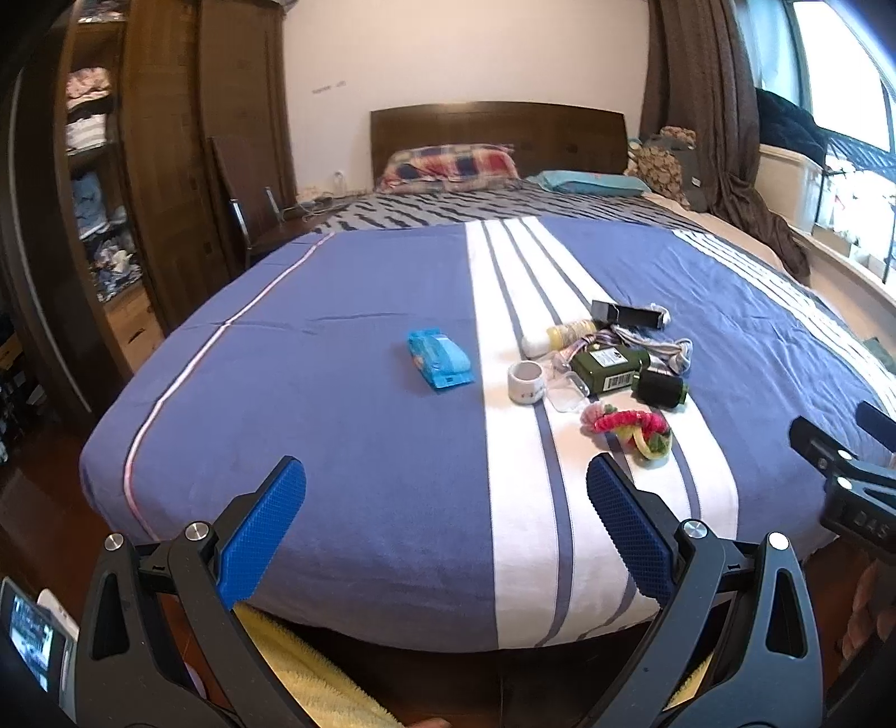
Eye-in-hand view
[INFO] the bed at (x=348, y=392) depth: 0.327 m
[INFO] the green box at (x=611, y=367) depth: 0.292 m
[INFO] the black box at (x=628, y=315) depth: 0.335 m
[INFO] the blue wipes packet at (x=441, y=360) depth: 0.328 m
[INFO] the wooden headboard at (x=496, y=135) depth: 1.591 m
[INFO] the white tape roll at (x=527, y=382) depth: 0.287 m
